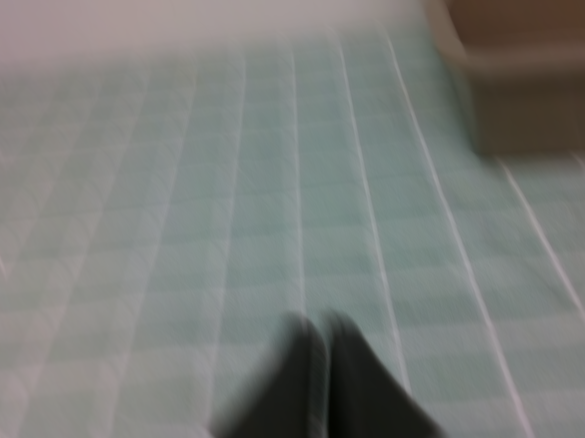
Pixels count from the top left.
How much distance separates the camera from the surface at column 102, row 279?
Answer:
323 mm.
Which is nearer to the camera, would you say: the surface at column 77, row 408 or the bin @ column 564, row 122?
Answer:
The surface at column 77, row 408.
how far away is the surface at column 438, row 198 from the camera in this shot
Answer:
350 mm.
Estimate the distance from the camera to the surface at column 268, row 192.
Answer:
371 mm.
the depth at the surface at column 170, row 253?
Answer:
335 mm.
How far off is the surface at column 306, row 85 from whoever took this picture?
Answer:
480 mm.
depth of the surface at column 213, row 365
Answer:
270 mm.
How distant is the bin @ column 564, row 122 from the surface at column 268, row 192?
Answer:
191 mm.
